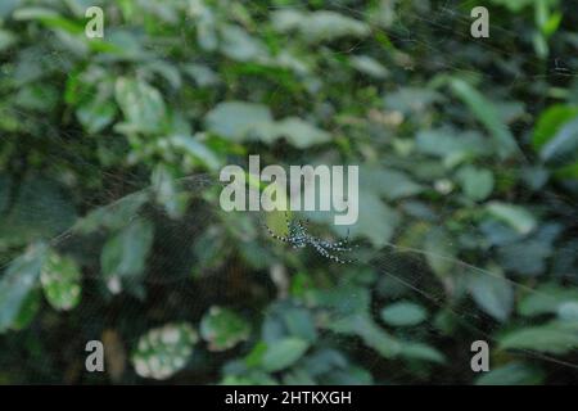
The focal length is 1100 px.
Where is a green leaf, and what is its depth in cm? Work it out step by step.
Position in the image: (319, 25)
Edge pixels: (272, 19), (369, 30)
Size in the image = √((369 - 272)² + (30 - 19)²) = 98 px
Physical size ≈ 9.4 cm
Distance from the camera = focal length · physical size / size in the image = 1100 · 9.4 / 98 = 105.5 cm
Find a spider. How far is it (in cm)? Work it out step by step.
Position in the image: (306, 239)
Edge pixels: (265, 225), (351, 260)
Size in the image = √((351 - 265)² + (260 - 225)²) = 93 px
Physical size ≈ 8.7 cm
Distance from the camera = focal length · physical size / size in the image = 1100 · 8.7 / 93 = 102.9 cm
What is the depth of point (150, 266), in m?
1.039
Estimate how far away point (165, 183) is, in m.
1.012
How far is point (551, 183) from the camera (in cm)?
106.4
